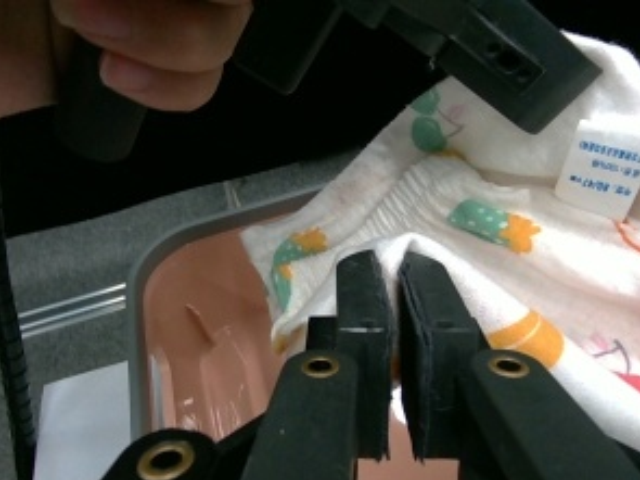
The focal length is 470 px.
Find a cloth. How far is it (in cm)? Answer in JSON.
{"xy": [625, 298], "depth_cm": 9.7}
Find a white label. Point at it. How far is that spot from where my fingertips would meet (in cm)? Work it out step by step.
Where the fingertips would meet: pixel (383, 287), depth ≈ 11.2 cm
White label: pixel (610, 155), depth ≈ 11.5 cm
Ahead = object depth − fingertip depth = 11.5 − 11.2 = 0.3 cm
Right of the fingertips ≈ 5.6 cm
Down from the fingertips ≈ -3.2 cm
Total distance = √(ahead² + right² + down²) = √(0.3² + 5.6² + (-3.2)²) = 6.5 cm
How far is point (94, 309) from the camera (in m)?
1.166
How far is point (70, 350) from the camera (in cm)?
109.4
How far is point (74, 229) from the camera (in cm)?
136.5
